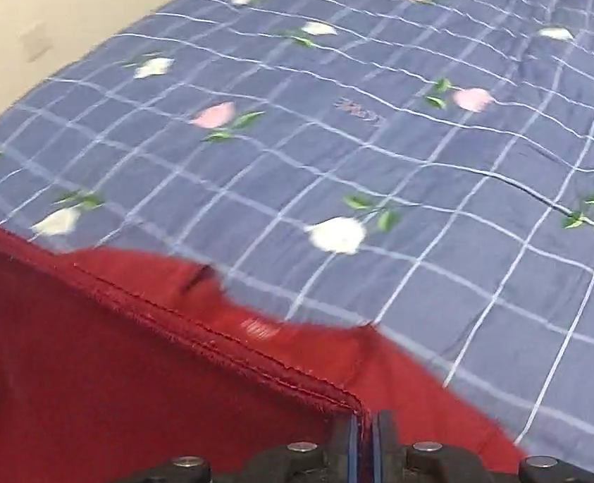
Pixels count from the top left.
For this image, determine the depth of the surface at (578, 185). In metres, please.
0.460 metres

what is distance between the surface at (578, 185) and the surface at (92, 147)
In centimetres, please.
51.9 centimetres

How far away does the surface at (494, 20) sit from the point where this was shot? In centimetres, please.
71.3 centimetres

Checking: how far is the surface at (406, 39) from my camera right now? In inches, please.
26.5 inches

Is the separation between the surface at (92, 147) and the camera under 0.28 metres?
no

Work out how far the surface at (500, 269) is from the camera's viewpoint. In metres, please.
0.404 metres

